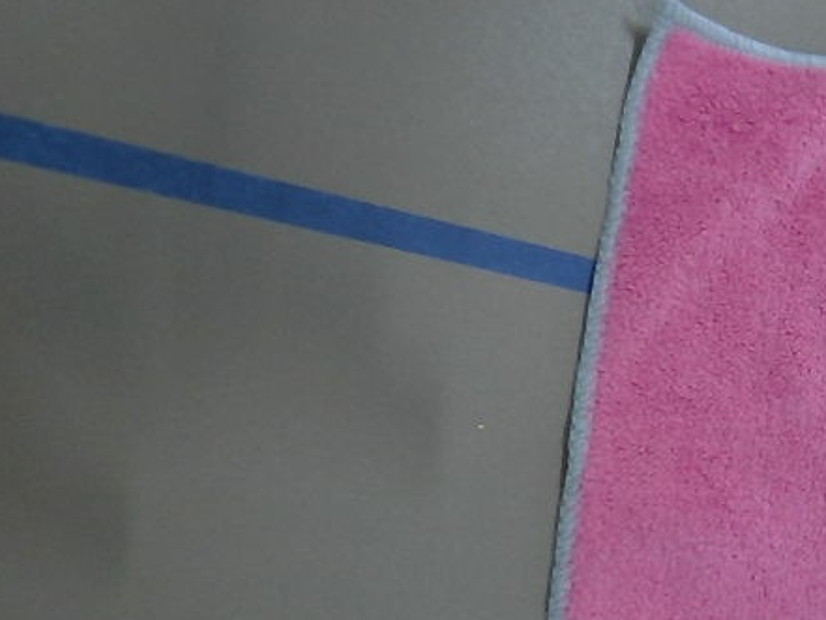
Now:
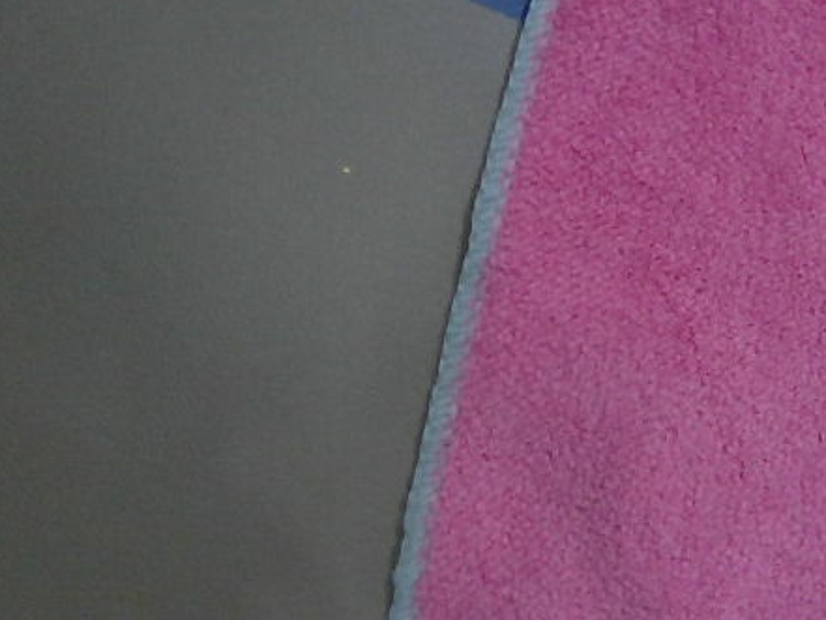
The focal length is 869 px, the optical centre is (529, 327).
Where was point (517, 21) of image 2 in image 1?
[585, 296]
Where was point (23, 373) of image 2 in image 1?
[290, 613]
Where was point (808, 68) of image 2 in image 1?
[791, 286]
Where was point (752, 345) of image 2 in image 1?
[766, 500]
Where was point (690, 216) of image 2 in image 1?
[716, 415]
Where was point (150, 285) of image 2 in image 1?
[363, 536]
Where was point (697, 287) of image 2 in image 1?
[726, 465]
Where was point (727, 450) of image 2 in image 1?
[754, 578]
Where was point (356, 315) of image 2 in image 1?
[497, 530]
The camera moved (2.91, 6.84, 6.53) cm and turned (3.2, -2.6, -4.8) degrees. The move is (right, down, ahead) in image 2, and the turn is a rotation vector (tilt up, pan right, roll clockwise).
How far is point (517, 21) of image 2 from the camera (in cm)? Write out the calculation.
In image 1: (585, 296)
Lens distortion: small
Corrected for the turn = (585, 296) rotated by (-3.2, 2.6, 4.8) degrees = (625, 351)
Parallax in y = 351 - 21 = 330 px
Pixels from centre = 351 - 327 = 24 px
Depth = (focal length * move down - pixels from centre * move ahead) / parallax = (869 * 6.84 - 24 * 6.53) / 330 = (5943.96 - 156.72) / 330 = 5787.24 / 330 = 17.5 cm
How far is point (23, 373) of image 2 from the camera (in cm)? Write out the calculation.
In image 1: (290, 613)
Lens distortion: small
Corrected for the turn = (290, 613) rotated by (-3.2, 2.6, 4.8) degrees = (303, 644)
Parallax in x = 303 - 23 = 280 px
Pixels from centre = 303 - 529 = -226 px
Depth = (focal length * move right - pixels from centre * move ahead) / parallax = (869 * 2.91 - (-226) * 6.53) / 280 = (2528.79 - (-1475.78)) / 280 = 4004.57 / 280 = 14.3 cm
